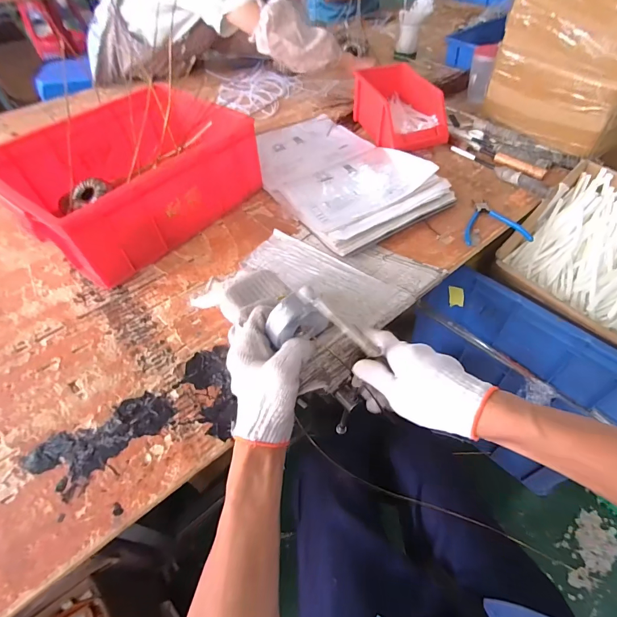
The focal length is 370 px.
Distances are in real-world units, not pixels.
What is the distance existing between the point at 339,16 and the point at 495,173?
124.6 cm

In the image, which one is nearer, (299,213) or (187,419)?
(187,419)

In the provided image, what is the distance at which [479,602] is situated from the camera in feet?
1.433

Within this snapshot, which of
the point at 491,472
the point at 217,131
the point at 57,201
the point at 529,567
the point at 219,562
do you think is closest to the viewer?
the point at 219,562

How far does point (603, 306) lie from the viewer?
0.682 m

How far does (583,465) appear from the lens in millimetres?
278

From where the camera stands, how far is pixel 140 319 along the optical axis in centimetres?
61.9

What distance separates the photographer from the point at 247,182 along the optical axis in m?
0.781

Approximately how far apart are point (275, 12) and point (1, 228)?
756 mm

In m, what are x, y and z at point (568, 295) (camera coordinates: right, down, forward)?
(0.544, -0.026, 0.723)

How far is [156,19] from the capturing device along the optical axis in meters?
1.079

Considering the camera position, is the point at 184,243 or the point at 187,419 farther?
the point at 184,243

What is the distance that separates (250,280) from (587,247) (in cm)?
73.4

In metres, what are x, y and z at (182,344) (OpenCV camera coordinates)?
(-0.191, 0.056, 0.584)

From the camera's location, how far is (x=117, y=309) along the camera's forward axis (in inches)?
25.03

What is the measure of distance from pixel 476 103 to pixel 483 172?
1.031 ft

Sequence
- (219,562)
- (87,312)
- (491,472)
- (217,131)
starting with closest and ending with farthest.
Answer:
(219,562)
(87,312)
(217,131)
(491,472)

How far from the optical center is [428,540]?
0.525 meters

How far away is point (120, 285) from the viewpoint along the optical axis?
673mm

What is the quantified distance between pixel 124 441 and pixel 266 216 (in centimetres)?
47.6

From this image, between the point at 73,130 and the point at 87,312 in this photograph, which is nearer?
the point at 87,312

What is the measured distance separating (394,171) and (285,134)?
0.322 meters

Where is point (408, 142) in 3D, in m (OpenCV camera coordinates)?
(0.232, -0.379, 0.837)
